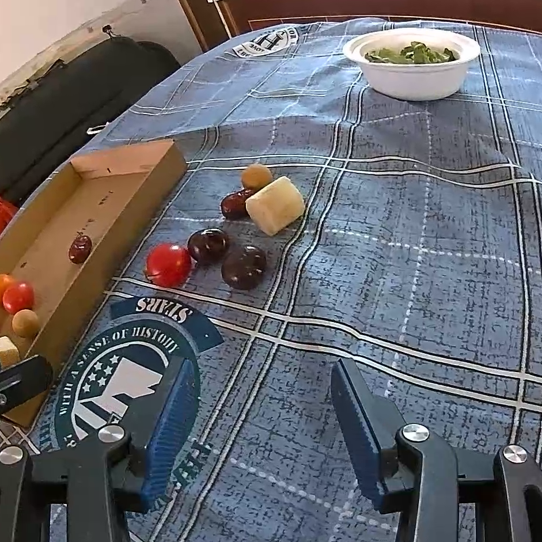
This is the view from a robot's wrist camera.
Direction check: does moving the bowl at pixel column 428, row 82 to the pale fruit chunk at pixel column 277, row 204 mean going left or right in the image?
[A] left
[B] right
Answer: A
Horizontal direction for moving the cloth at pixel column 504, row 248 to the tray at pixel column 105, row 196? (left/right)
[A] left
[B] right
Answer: A
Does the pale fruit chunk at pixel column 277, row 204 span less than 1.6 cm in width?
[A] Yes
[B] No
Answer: B
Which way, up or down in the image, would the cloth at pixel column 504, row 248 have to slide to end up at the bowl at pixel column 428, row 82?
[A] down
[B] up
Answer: B
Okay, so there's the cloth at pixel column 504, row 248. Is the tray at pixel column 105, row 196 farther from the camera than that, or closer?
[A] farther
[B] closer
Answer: A
